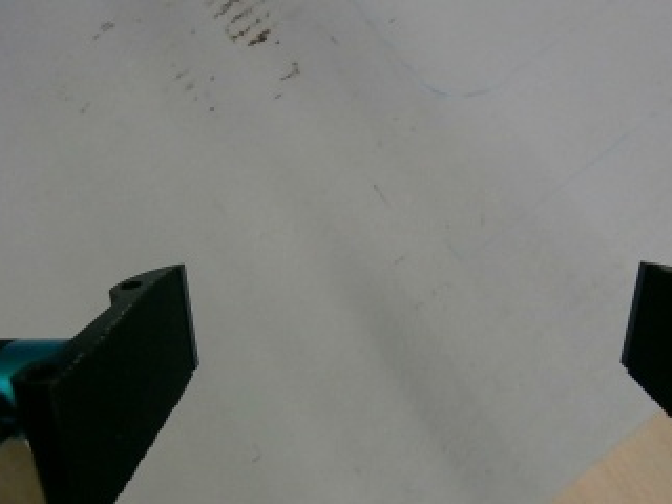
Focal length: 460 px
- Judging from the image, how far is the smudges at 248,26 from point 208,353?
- 21 centimetres.
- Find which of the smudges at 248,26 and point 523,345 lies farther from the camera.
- The smudges at 248,26.
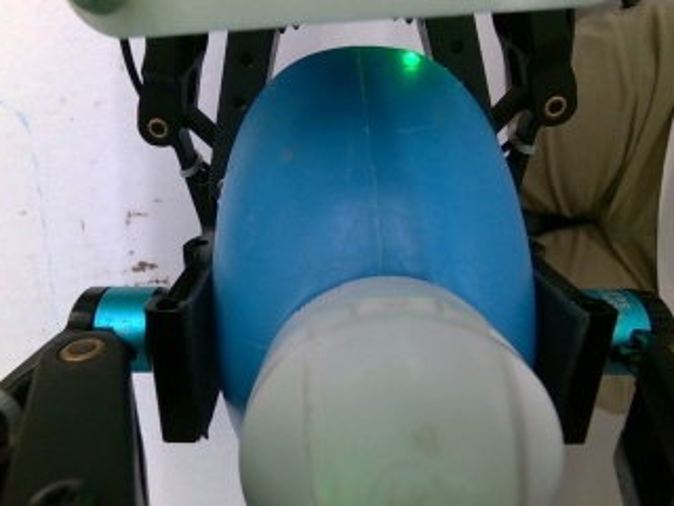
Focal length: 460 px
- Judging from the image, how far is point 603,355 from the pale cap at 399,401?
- 4 centimetres.
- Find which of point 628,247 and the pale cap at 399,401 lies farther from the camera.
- Point 628,247.
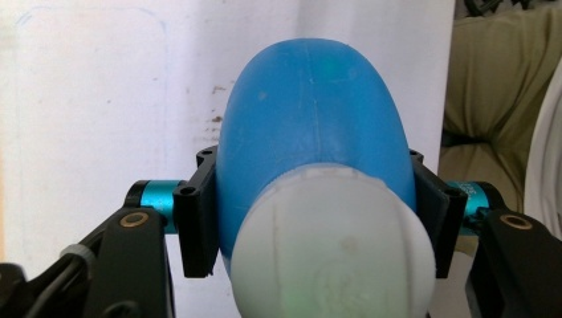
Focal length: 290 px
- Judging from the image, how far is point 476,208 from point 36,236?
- 45 centimetres.
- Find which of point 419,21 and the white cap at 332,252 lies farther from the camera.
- Point 419,21.
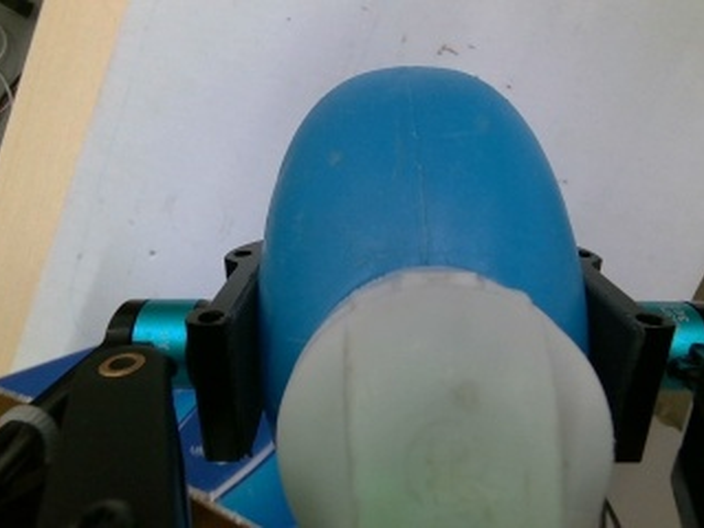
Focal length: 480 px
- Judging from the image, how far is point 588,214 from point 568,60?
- 12 centimetres.
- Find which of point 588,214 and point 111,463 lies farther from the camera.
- Point 588,214.
